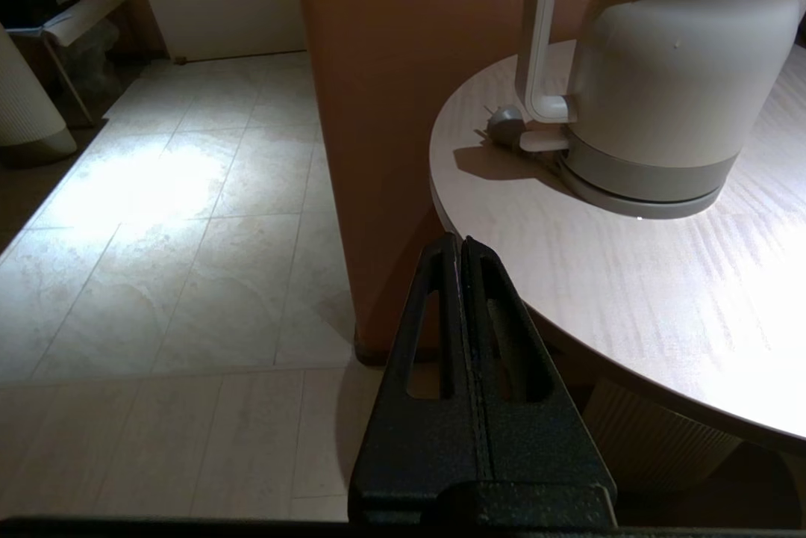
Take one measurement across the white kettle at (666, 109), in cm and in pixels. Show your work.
Actual span ~ 16.5 cm
Edge pixels: (526, 109), (760, 109)
Span in the image = 760 - 526 = 234 px
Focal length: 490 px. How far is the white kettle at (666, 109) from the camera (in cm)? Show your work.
Distance from the camera = focal length * actual span / span in the image = 490 * 16.5 / 234 = 34.6 cm
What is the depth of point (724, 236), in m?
0.384
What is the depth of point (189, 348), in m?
1.305
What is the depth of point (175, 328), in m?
1.358
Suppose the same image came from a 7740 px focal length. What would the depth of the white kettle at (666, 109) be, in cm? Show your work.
Distance from the camera = focal length * actual span / span in the image = 7740 * 16.5 / 234 = 545.8 cm
